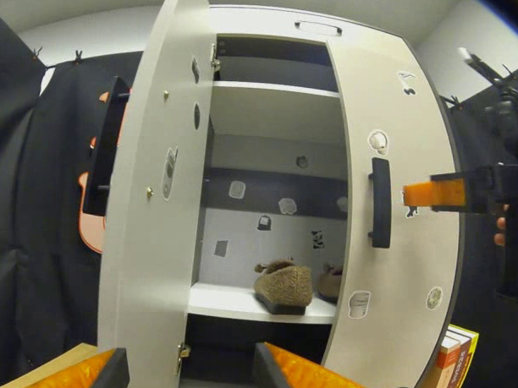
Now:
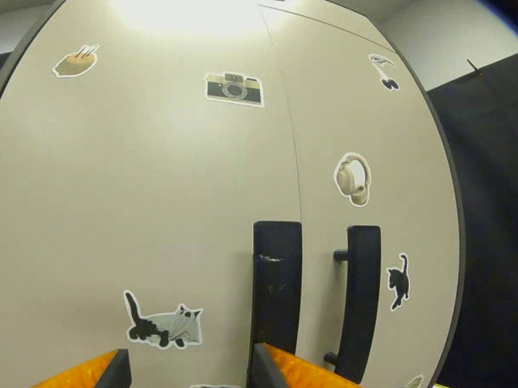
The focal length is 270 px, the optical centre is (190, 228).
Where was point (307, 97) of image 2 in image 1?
[360, 107]
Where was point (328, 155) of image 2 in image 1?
[369, 137]
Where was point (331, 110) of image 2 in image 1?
[372, 114]
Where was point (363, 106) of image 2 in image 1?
[392, 111]
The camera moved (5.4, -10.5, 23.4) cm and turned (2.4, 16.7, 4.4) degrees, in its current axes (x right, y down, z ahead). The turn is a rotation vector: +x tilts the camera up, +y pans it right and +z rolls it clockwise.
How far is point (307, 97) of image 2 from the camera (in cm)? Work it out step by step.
Match in image 1: (360, 107)
Lens distortion: too large to triangulate
Estimated depth ~ 20.3 cm
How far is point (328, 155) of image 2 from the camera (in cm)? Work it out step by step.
Match in image 1: (369, 137)
Lens distortion: too large to triangulate
Estimated depth ~ 19.7 cm
